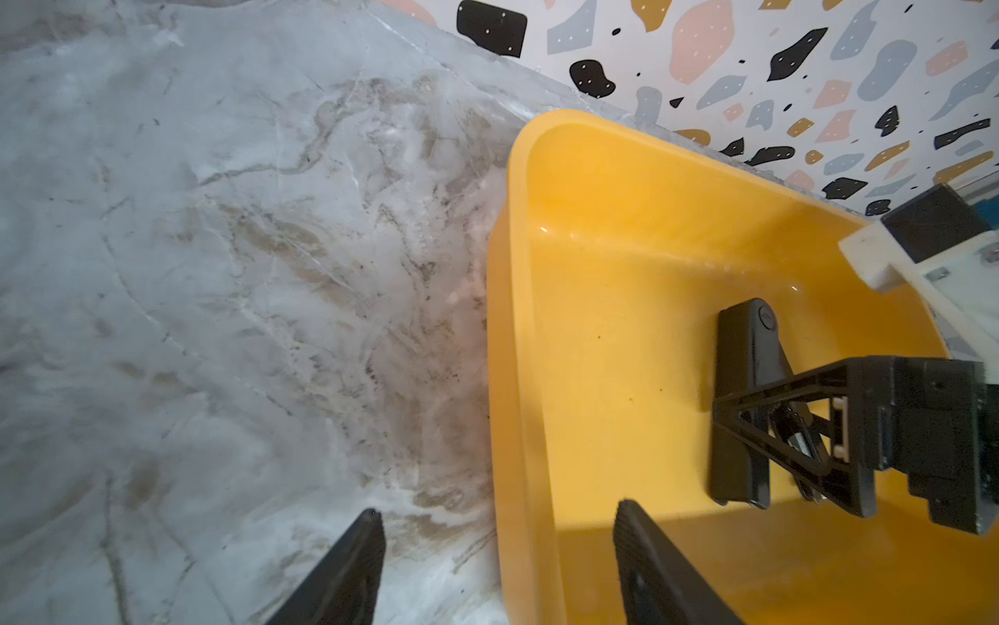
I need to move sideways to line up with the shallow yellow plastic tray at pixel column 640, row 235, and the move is 9.8cm to the right.
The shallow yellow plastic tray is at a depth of 23.4cm.
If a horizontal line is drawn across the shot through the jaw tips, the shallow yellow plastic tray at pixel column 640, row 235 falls above it.
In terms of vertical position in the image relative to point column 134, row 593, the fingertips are further up.
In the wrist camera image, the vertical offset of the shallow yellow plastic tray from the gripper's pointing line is 3.2cm up.
